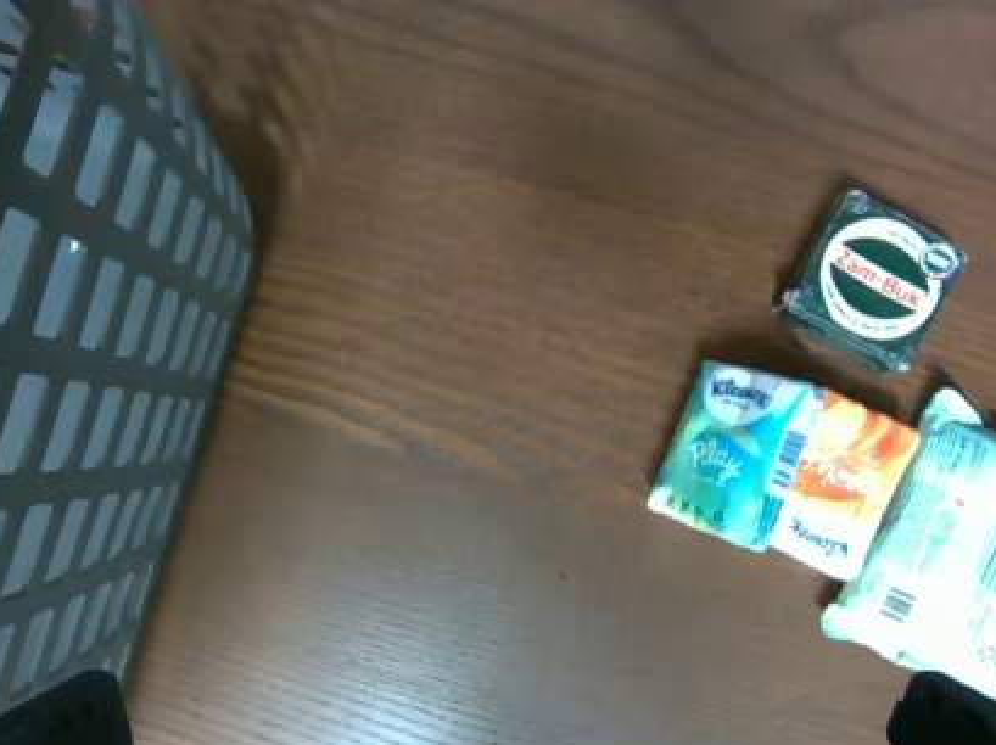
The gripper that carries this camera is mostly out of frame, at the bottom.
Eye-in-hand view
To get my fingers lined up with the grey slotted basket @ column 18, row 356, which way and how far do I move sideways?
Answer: 0.122 meters to the left.
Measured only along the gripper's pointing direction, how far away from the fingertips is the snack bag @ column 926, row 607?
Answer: 0.208 meters.
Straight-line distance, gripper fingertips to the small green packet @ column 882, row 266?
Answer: 0.334 meters.
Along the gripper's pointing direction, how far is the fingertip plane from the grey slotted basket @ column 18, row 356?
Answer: 0.117 meters.
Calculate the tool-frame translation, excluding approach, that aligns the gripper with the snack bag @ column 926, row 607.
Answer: 0.187 meters to the right, then 0.147 meters down.
